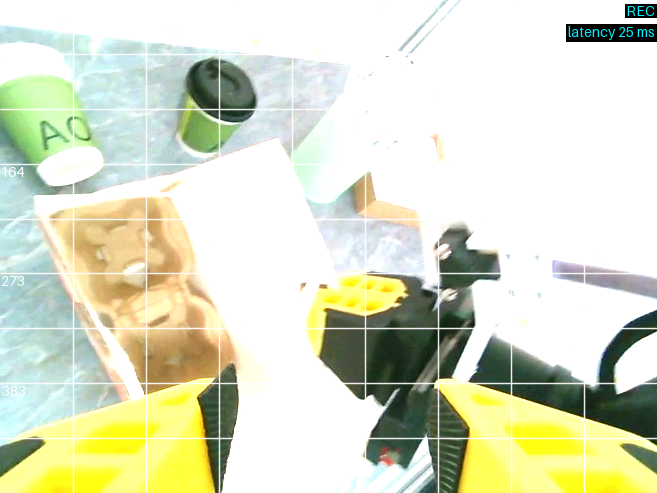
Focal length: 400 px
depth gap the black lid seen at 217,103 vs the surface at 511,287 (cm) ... 33.3
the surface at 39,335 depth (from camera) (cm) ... 39.7
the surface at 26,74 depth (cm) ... 41.6
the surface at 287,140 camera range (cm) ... 68.3
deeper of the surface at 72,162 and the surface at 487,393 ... surface at 72,162
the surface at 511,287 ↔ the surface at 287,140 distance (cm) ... 58.8
